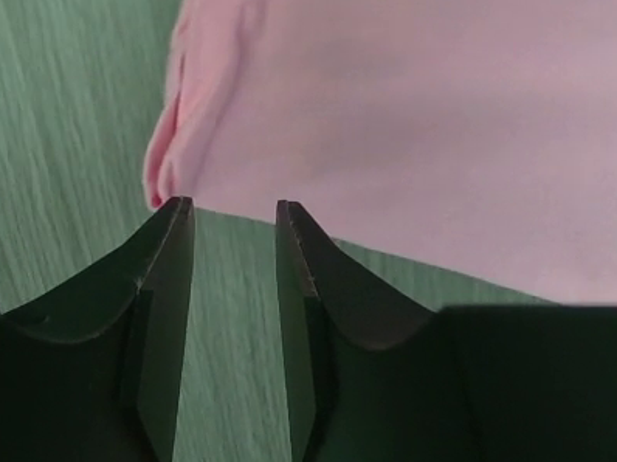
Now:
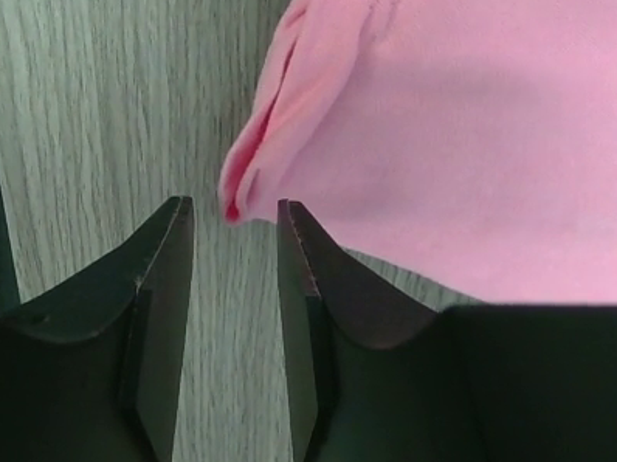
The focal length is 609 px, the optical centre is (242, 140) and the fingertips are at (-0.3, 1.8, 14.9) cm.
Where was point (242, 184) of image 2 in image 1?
[160, 174]
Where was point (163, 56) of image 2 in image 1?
[83, 76]
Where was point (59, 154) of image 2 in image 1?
[11, 172]
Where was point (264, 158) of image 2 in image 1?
[176, 150]
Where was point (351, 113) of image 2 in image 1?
[245, 102]
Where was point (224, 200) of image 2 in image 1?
[148, 192]
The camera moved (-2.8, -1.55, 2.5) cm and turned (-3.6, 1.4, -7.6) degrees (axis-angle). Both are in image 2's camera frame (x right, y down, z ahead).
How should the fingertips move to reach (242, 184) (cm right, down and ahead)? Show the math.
Same point in image 1: (160, 174)
Lens distortion: small
Corrected for the turn = (160, 174) rotated by (3.6, -1.4, 7.6) degrees = (144, 124)
Shift in x = 144 - 242 = -98 px
Pixels from centre = 144 - 242 = -98 px
Depth = (focal length * move right - pixels from centre * move ahead) / shift = (609 * (-2.8) - (-98) * 2.5) / (-98) = (-1705.2 - (-245)) / (-98) = -1460.2 / (-98) = 14.9 cm
Right of the camera = (x - centre x) * depth / focal length = (242 - 242) * 14.9 / 609 = 0.0 cm
Down from the camera = (y - centre y) * depth / focal length = (184 - 140) * 14.9 / 609 = 1.1 cm
From the fingertips = (right, down, depth) - fingertips = (0.0, 1.1, 14.9) - (-0.3, 1.8, 14.9) = (0.3, -0.7, 0.0) cm
Between the fingers? maybe
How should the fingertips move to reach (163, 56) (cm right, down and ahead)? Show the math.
Same point in image 1: (83, 76)
Lens distortion: small
Corrected for the turn = (83, 76) rotated by (3.6, -1.4, 7.6) degrees = (78, 15)
Shift in x = 78 - 163 = -85 px
Pixels from centre = 78 - 242 = -164 px
Depth = (focal length * move right - pixels from centre * move ahead) / shift = (609 * (-2.8) - (-164) * 2.5) / (-85) = (-1705.2 - (-410)) / (-85) = -1295.2 / (-85) = 15.2 cm
Right of the camera = (x - centre x) * depth / focal length = (163 - 242) * 15.2 / 609 = -2.0 cm
Down from the camera = (y - centre y) * depth / focal length = (56 - 140) * 15.2 / 609 = -2.1 cm
From the fingertips = (right, down, depth) - fingertips = (-2.0, -2.1, 15.2) - (-0.3, 1.8, 14.9) = (-1.7, -3.9, 0.3) cm
Between the fingers? no
